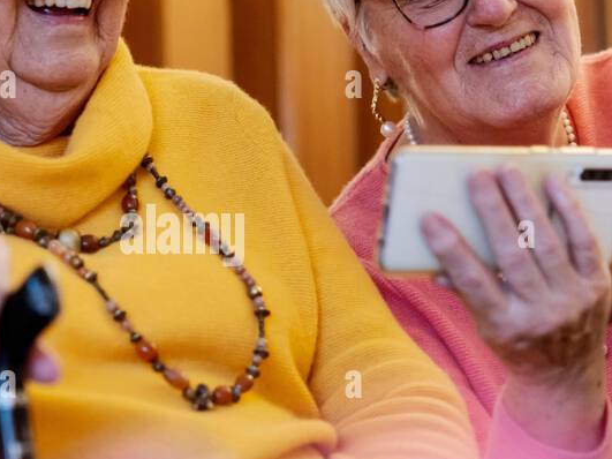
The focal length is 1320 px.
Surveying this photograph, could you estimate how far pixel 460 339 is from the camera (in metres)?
1.07

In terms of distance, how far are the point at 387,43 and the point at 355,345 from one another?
307 mm

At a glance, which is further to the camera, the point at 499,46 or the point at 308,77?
the point at 308,77

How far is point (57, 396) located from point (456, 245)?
0.88 ft

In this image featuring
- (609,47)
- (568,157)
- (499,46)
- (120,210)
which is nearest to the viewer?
(568,157)

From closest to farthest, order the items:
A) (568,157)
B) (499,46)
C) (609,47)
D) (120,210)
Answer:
(568,157) < (120,210) < (499,46) < (609,47)

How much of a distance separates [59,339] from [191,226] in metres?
0.15

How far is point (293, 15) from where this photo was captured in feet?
5.07

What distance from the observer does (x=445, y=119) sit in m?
1.16

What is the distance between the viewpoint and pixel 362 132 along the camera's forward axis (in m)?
1.62

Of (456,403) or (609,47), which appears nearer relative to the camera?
(456,403)

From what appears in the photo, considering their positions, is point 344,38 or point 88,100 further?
point 344,38

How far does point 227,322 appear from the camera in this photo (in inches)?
36.0

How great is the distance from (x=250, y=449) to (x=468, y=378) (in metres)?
0.25

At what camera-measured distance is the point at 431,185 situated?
2.55 feet

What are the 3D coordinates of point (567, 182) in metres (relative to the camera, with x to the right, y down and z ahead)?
(0.15, -0.03, 0.79)

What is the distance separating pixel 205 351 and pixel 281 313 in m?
0.07

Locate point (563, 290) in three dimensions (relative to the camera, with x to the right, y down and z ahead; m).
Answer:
(0.15, 0.04, 0.81)

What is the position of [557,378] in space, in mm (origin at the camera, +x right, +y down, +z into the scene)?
(158, 95, 852)

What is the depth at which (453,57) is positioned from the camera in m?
1.12

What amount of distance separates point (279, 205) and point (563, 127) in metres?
0.30

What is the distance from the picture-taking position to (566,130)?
1.17 metres

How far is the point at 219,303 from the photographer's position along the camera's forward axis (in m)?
0.92
